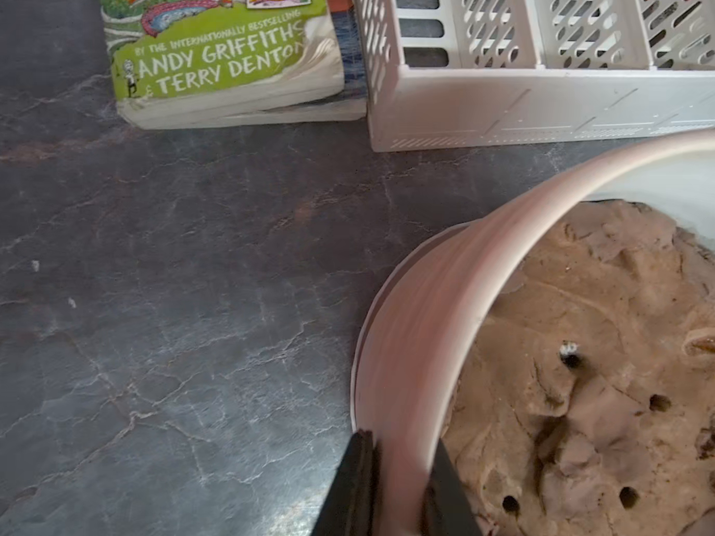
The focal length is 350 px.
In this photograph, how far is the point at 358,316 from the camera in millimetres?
247

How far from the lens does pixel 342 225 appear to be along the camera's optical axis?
25.1cm

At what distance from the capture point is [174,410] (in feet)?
0.753

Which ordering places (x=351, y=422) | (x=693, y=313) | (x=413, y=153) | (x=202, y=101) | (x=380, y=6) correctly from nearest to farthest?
(x=693, y=313)
(x=380, y=6)
(x=202, y=101)
(x=351, y=422)
(x=413, y=153)

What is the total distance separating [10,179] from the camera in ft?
0.762

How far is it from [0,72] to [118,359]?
183 mm

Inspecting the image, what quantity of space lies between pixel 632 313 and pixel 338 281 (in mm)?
171

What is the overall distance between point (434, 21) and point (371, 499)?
31.1 cm

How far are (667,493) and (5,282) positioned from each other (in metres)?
0.337

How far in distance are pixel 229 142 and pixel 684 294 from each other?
26.1 centimetres

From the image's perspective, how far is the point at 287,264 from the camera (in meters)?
0.245

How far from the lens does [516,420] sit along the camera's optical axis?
118 millimetres

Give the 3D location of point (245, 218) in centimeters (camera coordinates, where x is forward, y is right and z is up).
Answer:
(24.5, -7.4, 3.2)

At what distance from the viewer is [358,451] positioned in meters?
0.086

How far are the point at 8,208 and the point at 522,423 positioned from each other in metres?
0.297

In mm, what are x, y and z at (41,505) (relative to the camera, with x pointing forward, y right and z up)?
(219, -170, -121)

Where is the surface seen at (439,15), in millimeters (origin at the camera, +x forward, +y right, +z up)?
(271, 67, 193)

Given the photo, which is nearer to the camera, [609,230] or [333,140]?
[609,230]

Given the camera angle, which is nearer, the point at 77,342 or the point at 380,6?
the point at 380,6

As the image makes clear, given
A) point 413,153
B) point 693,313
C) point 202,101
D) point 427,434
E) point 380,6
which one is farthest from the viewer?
point 413,153

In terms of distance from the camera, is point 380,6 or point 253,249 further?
point 253,249

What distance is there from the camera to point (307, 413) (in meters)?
0.237

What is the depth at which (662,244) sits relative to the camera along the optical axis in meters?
0.118
